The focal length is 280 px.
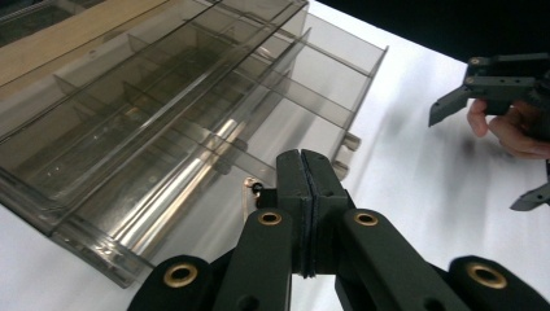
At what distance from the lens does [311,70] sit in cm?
34.9

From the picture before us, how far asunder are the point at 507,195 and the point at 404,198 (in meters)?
0.121

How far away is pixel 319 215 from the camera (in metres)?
0.081

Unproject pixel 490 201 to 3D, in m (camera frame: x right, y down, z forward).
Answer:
(0.217, 0.046, 0.280)

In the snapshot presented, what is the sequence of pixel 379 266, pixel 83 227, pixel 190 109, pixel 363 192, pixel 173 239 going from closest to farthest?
pixel 379 266 → pixel 83 227 → pixel 190 109 → pixel 173 239 → pixel 363 192

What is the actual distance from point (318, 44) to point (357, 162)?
118 millimetres

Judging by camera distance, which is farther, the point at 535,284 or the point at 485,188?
the point at 485,188

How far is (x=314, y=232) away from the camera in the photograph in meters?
0.082

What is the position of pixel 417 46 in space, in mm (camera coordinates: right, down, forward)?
(215, -167, 425)

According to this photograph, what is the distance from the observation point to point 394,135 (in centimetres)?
30.9

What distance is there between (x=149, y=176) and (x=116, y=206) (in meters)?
0.033

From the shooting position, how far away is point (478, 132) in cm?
27.0

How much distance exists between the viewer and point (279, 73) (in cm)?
26.0

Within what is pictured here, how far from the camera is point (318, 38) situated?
250mm

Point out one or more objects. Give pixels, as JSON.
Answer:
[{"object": "smoky clear compartment box", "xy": [161, 130]}]

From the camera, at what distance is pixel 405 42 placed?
16.74 inches

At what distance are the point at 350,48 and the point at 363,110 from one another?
0.320ft

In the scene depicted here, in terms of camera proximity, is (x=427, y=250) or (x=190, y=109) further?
(x=427, y=250)
